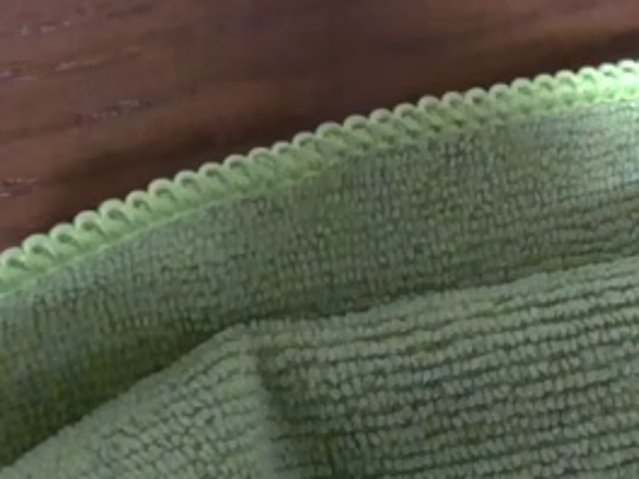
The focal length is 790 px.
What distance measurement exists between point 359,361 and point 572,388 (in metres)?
0.024

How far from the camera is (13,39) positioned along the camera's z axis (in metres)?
0.107

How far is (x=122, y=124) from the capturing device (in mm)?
105

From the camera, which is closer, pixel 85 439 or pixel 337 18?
pixel 85 439

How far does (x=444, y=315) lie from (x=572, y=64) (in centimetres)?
4.4

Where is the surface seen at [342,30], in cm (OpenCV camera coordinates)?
(0.3, -2.8, 10.8)

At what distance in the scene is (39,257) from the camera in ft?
0.304

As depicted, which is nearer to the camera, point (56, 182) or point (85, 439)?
point (85, 439)

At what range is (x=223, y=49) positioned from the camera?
10.7 cm

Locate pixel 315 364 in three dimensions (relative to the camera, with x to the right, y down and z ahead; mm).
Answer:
(0, 14, 85)

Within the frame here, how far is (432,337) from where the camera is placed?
8.6 centimetres

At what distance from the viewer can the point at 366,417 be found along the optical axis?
8.5cm

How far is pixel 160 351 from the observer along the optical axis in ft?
0.307

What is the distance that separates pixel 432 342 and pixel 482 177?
0.077ft

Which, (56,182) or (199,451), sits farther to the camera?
(56,182)

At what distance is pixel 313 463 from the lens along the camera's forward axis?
3.34 inches

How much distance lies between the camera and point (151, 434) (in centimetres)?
7.8

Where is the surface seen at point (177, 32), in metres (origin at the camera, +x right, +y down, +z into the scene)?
(-0.018, -0.027, 0.107)
